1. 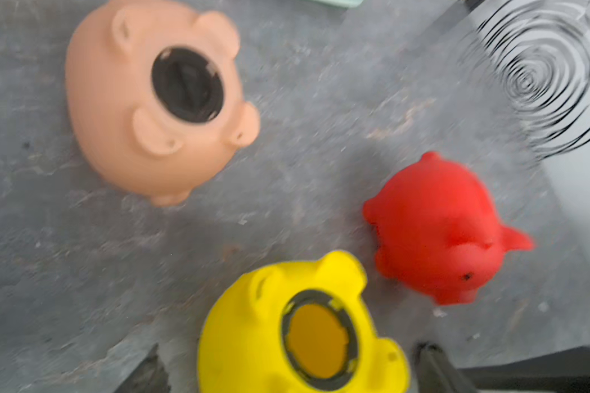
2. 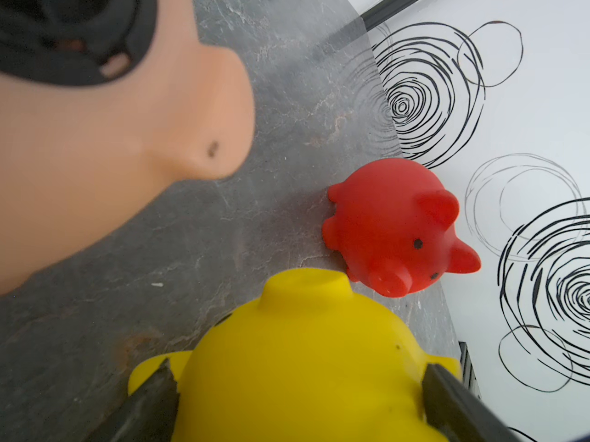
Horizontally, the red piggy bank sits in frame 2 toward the right.
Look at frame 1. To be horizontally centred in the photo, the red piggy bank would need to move left.
